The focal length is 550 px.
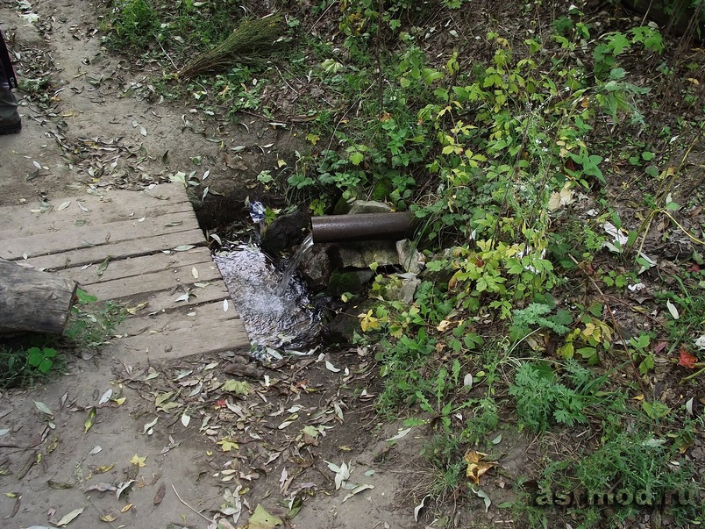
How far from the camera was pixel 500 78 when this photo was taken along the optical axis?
4393 millimetres

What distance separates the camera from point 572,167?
4177mm

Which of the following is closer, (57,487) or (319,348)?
(57,487)

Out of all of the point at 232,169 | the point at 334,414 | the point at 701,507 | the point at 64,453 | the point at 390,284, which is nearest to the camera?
the point at 701,507

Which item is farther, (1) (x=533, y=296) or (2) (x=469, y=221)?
(2) (x=469, y=221)

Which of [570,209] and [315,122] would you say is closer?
[570,209]

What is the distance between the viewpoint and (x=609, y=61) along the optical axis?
4.24 meters

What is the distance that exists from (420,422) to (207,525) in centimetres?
129

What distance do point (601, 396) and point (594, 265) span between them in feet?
3.18

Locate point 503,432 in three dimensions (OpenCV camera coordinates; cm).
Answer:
(85, 94, 305)

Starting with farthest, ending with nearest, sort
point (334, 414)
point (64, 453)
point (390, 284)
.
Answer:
1. point (390, 284)
2. point (334, 414)
3. point (64, 453)

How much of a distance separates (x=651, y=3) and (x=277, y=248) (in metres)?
3.95

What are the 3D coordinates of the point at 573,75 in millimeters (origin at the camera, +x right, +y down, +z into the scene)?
(1742, -1489, 4294)

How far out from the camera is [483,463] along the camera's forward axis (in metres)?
2.92

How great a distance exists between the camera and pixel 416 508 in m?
2.85

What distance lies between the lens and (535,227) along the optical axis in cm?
371

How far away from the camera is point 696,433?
278 centimetres

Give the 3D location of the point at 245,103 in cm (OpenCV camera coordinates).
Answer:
(-120, -181, 611)

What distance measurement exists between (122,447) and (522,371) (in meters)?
2.34

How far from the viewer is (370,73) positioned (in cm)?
586

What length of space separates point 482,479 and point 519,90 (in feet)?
10.6

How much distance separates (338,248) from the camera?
16.7 feet

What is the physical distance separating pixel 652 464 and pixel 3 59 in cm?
600
